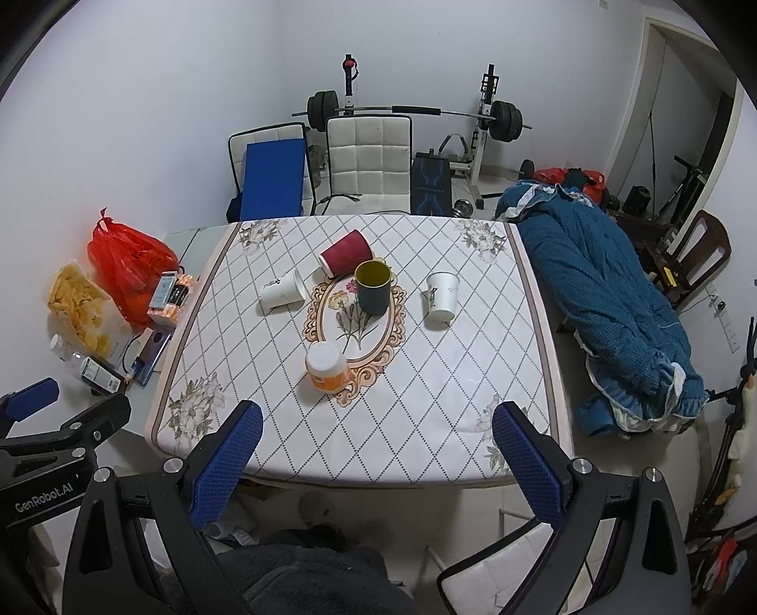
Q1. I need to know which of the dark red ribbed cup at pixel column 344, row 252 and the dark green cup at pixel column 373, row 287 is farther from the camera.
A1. the dark red ribbed cup

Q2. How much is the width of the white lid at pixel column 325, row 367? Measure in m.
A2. 0.062 m

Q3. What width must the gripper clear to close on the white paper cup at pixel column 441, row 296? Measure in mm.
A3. 65 mm

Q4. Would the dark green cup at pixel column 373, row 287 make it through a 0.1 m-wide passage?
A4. yes

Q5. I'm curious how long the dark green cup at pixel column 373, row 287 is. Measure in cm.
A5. 12.2 cm

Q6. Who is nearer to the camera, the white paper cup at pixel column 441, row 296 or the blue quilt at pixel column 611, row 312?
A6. the white paper cup

